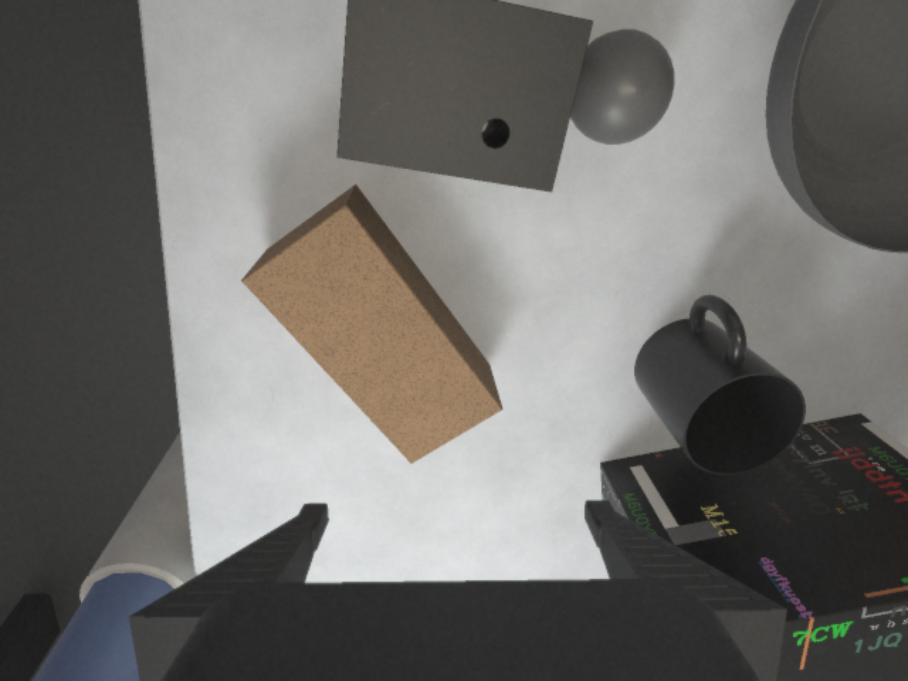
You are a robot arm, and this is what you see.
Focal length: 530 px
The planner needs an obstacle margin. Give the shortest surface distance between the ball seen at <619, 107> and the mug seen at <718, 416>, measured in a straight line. about 11.2 cm
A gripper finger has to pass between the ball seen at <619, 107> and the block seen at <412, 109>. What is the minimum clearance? about 0.8 cm
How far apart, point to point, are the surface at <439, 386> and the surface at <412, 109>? about 15.8 cm
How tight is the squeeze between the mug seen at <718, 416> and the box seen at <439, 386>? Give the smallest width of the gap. about 11.0 cm
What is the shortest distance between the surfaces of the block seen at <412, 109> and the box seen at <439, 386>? about 2.4 cm
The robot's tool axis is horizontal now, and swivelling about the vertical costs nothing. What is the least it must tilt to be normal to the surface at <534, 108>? about 90°
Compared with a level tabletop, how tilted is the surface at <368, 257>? about 0°
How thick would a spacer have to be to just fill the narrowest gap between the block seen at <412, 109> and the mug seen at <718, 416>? about 13.8 cm
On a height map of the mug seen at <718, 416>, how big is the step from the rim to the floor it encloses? about 7.8 cm
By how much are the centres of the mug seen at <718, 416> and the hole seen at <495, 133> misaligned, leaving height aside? about 23.5 cm
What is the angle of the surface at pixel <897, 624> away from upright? about 90°
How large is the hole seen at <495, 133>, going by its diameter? about 1.3 cm
